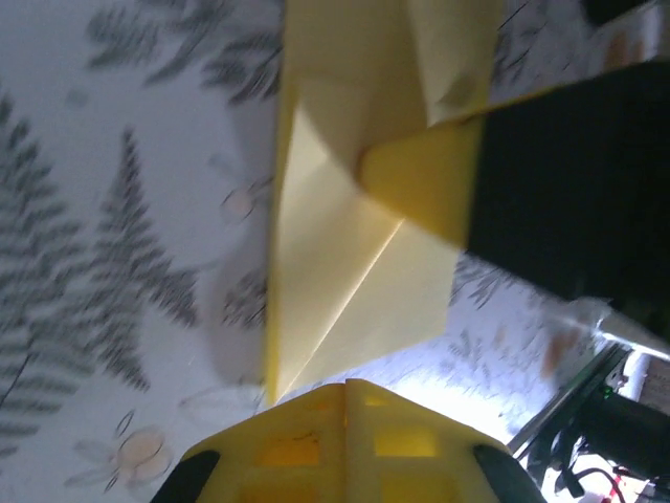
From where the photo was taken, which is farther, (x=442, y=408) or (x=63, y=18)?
(x=442, y=408)

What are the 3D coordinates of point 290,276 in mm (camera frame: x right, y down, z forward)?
(-14, 7, 121)

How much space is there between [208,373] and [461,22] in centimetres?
14.3

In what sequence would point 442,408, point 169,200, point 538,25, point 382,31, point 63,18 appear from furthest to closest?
point 442,408
point 538,25
point 382,31
point 169,200
point 63,18

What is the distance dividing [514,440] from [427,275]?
0.688 feet

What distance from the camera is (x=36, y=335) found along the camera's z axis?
0.083 metres

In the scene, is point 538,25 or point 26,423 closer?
point 26,423

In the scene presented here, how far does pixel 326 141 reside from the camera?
0.384 ft

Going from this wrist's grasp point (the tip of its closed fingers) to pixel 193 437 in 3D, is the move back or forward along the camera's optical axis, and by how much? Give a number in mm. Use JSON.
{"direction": "forward", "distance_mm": 20}

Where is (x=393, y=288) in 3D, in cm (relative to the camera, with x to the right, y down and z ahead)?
(2.1, 1.4, 15.6)

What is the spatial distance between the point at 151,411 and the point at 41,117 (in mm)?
72

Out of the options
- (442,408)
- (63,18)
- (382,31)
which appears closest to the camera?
(63,18)

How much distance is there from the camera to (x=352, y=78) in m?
0.118

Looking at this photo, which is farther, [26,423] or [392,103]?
[392,103]

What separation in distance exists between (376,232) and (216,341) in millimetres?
63

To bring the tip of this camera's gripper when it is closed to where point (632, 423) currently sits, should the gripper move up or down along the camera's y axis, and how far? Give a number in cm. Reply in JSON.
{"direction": "down", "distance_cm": 11.9}

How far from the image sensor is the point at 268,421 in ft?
0.238

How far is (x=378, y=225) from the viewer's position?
0.461ft

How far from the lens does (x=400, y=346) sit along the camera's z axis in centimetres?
17.0

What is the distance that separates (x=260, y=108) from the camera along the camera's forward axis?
10.2 cm

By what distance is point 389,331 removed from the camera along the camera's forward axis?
16.3 centimetres

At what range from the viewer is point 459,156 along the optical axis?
10.2 centimetres

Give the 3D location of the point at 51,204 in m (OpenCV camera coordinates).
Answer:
(-0.056, -0.009, 0.079)

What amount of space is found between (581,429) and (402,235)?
357mm

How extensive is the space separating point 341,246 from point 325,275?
0.011m

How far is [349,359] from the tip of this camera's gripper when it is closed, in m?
0.057

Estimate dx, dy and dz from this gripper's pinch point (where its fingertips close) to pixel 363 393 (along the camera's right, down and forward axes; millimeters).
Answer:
(3, -5, -10)
